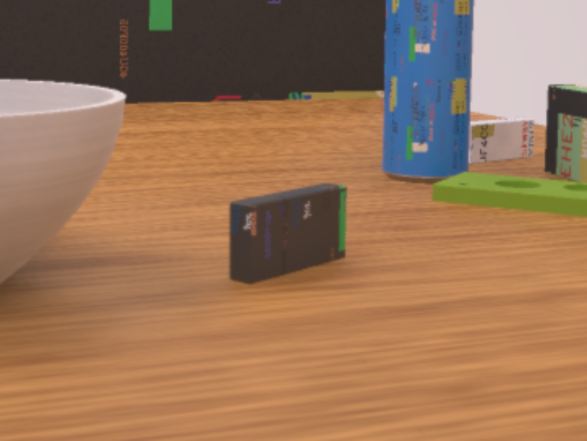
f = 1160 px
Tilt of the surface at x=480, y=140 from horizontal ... 90 degrees
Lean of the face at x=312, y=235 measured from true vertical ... 0 degrees
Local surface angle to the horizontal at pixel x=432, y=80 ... 90 degrees
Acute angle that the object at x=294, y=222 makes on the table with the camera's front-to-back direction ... 38 degrees
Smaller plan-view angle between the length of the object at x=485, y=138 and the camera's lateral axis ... 40 degrees
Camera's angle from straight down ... 79 degrees
